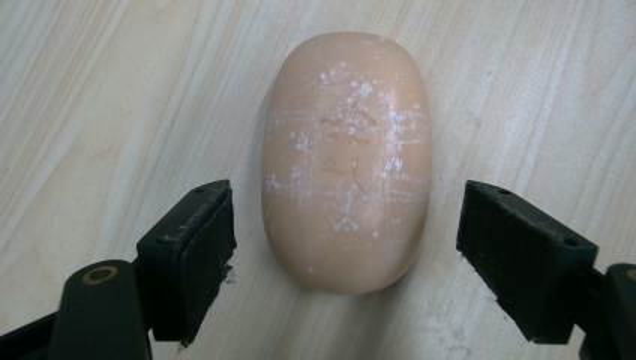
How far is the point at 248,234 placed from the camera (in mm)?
130

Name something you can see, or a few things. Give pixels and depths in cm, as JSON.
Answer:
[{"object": "peach-coloured oval soap bar", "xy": [345, 161], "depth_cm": 10.3}]

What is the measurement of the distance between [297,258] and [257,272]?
0.106 feet

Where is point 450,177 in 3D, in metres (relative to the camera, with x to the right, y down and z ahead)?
(0.052, -0.001, 0.127)

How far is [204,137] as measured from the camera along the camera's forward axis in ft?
0.442

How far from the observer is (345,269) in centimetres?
10.2

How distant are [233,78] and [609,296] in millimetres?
134

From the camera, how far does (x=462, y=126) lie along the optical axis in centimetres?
12.9

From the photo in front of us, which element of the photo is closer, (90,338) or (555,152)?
(90,338)

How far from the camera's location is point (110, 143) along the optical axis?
0.449ft

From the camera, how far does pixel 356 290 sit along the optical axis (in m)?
0.107

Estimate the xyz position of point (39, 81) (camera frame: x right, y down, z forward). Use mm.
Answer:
(-122, -43, 142)

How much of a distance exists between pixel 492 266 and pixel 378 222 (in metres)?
0.033

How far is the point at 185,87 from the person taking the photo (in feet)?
0.450

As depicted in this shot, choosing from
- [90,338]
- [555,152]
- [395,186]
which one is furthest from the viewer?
[555,152]

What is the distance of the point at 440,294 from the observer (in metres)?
0.124

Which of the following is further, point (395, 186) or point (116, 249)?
point (116, 249)

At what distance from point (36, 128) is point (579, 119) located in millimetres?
225
